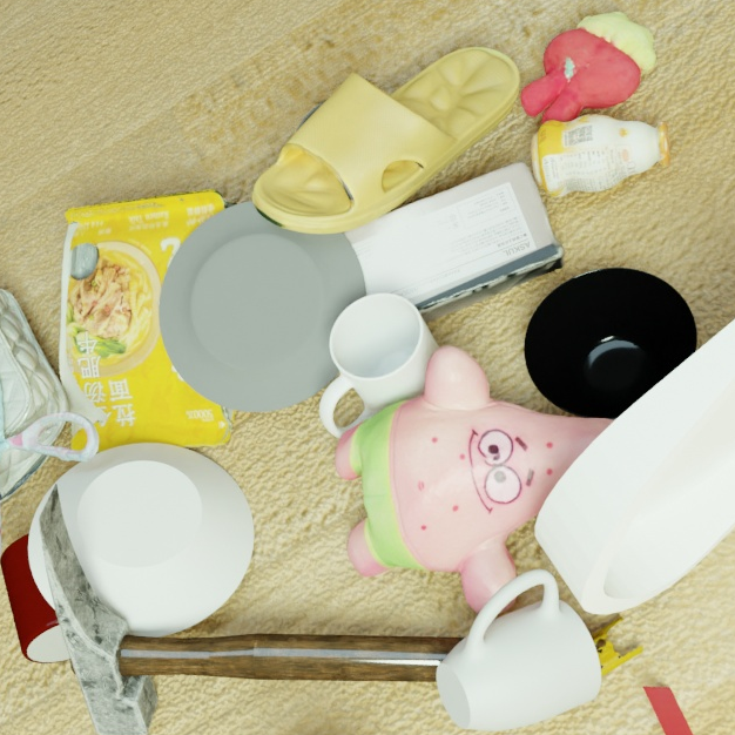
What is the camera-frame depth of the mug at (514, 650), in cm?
69.4
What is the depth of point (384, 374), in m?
0.801
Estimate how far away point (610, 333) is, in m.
0.779
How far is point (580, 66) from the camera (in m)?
0.909
